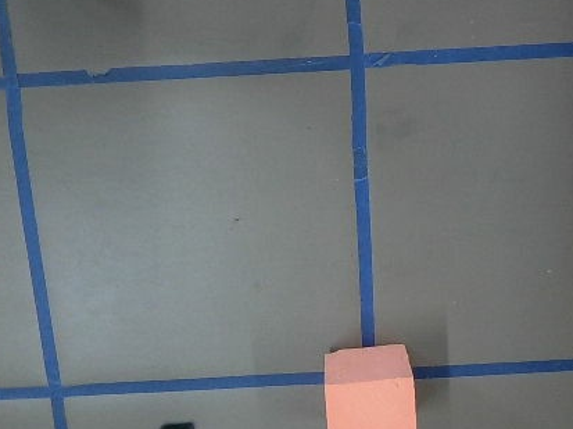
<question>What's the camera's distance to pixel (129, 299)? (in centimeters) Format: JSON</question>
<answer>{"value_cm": 49.4}</answer>
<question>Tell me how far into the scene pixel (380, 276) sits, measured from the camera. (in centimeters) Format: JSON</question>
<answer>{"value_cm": 47.5}</answer>
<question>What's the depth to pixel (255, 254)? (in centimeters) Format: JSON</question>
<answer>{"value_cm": 47.9}</answer>
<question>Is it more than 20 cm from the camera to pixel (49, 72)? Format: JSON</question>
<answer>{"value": true}</answer>
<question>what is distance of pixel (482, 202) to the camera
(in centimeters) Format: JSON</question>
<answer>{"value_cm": 45.7}</answer>
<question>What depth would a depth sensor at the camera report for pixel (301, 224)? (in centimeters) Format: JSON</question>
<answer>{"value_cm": 47.1}</answer>
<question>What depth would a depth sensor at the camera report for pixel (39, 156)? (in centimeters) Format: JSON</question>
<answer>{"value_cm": 47.6}</answer>
